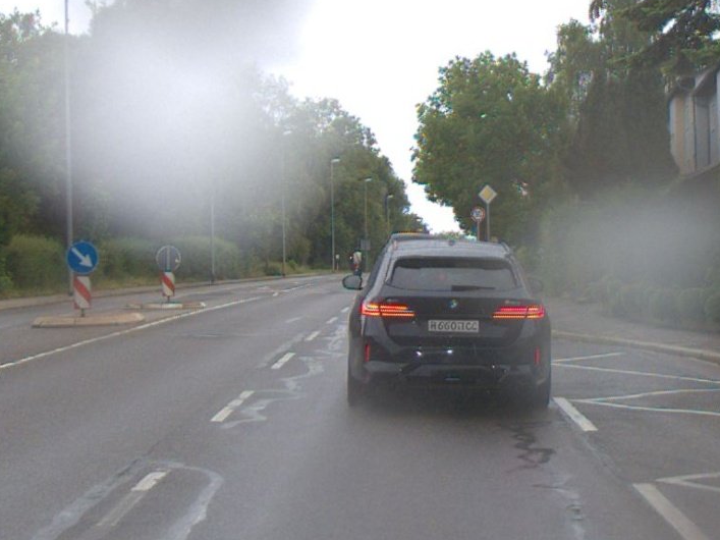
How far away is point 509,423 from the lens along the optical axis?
14.1 m

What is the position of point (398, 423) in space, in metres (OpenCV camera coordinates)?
(0.33, 1.25, 14.07)

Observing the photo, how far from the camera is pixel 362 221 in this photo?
1418 cm

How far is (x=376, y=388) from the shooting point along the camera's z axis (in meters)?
14.2

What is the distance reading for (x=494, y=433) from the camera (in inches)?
556

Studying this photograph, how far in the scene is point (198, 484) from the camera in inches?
406

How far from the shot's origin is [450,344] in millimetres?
14135

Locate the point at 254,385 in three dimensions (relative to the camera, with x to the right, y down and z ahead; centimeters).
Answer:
(-110, 115, 1736)

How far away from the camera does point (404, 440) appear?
41.5 feet

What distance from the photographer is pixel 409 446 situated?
1396 cm

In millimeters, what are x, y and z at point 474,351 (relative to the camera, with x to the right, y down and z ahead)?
(987, 665, 14136)

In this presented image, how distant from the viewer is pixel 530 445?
1404cm
